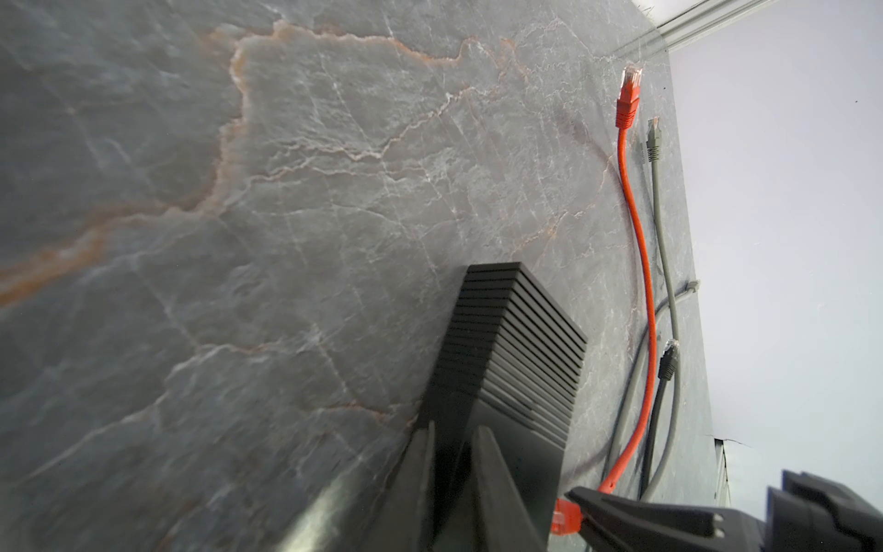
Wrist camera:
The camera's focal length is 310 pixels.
Express the red plug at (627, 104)'s location in a fingertip-centered frame whose axes match the camera (x right, y up, z backward). Units: meters. Answer: (0.139, 0.170, -0.145)
